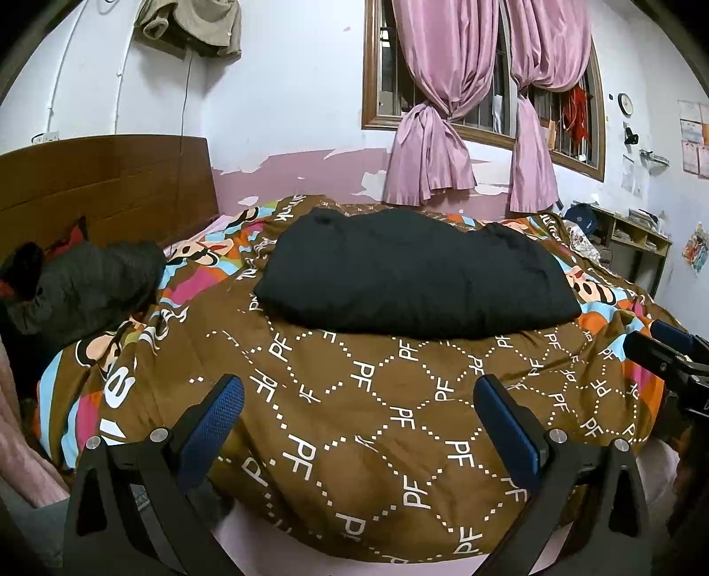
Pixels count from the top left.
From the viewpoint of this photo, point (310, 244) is 35 centimetres away.
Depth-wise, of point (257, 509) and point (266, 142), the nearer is point (257, 509).
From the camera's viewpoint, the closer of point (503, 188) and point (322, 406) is point (322, 406).
